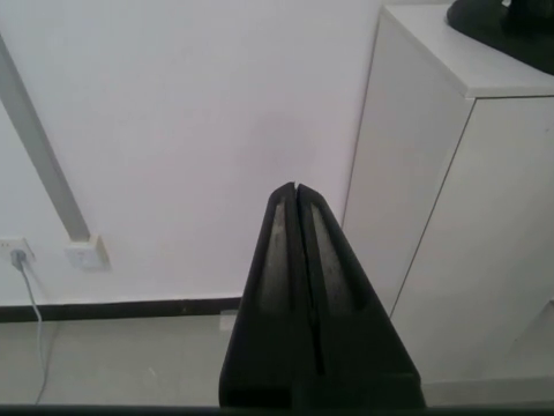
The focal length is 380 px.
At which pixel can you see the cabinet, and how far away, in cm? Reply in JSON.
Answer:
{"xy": [498, 231], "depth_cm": 45.4}

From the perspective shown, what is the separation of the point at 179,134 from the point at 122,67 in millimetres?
136

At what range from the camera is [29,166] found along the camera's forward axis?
676 mm

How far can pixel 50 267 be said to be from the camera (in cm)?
85.7

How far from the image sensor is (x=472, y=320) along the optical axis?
60.0 centimetres

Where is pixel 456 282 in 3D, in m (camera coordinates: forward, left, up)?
(0.519, -0.241, -0.100)

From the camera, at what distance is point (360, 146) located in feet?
2.163

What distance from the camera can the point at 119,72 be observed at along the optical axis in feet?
1.893

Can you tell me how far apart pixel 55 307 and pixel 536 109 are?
3.477 ft

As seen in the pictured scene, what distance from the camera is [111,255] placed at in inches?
33.27

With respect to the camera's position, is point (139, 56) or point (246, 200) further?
point (246, 200)

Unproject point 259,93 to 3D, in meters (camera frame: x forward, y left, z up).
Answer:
(0.617, 0.030, 0.186)

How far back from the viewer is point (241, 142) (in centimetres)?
67.4

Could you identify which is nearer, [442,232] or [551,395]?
[442,232]

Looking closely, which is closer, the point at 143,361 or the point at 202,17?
the point at 202,17

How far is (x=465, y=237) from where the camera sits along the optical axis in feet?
1.486

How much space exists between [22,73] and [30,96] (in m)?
0.037

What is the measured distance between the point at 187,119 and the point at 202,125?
2.7cm
